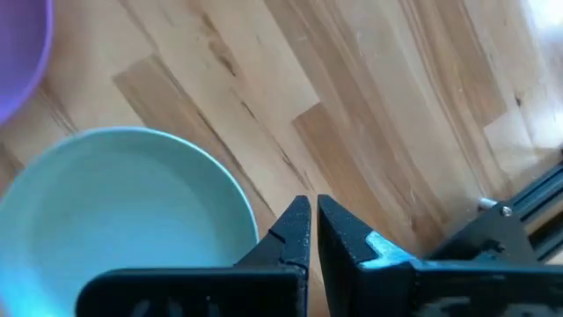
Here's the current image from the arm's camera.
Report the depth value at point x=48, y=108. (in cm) Depth: 21.0 cm.
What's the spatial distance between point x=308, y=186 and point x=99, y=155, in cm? Roughly 17.1 cm in a straight line.
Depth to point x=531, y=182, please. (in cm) The camera is 31.2 cm from point x=531, y=182.
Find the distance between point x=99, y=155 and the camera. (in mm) About 217 mm.
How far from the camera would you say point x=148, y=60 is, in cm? I'd say 21.8 cm.
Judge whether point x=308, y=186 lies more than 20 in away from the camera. no
